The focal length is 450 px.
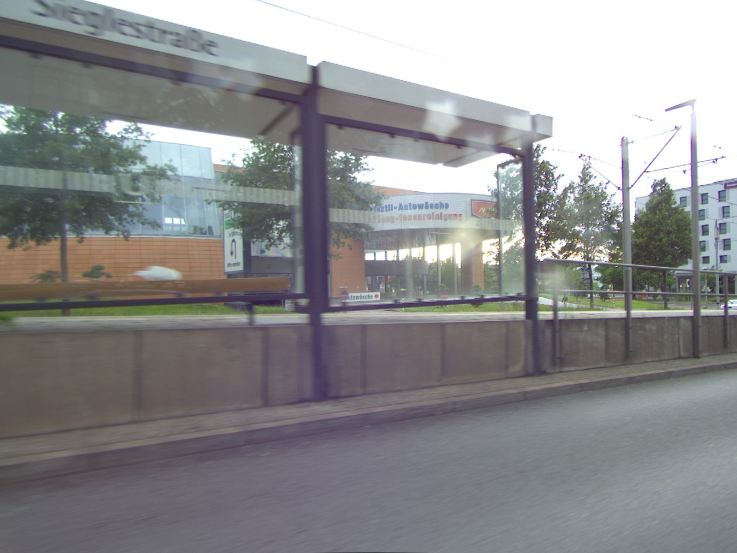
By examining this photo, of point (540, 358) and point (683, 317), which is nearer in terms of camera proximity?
point (540, 358)

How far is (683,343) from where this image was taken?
29.9 ft

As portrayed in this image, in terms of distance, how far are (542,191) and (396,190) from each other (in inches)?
1723

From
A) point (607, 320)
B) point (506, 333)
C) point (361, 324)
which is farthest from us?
point (607, 320)

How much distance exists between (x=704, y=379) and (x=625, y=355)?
119 centimetres

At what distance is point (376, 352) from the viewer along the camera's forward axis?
18.0 feet

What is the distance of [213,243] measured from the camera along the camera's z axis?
34645 mm

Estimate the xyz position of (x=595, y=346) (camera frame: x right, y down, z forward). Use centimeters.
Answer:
(387, 115, 769)

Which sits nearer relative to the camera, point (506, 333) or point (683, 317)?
point (506, 333)

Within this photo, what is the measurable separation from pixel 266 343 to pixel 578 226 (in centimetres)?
3960

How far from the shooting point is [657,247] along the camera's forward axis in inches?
1863

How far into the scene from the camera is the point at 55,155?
18.5m

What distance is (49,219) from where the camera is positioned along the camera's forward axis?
1957 cm

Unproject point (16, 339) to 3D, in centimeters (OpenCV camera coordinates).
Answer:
(-289, 50, 375)

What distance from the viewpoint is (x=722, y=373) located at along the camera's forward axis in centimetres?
779

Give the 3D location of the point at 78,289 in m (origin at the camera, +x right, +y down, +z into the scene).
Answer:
(-2.58, 0.11, 4.07)

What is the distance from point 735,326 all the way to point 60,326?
12.9m

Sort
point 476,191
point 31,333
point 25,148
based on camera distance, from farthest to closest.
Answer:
point 476,191
point 25,148
point 31,333

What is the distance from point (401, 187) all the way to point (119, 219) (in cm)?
5844

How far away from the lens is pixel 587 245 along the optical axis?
130ft

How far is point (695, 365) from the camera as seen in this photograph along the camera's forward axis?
8.19 metres

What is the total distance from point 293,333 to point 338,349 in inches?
23.7
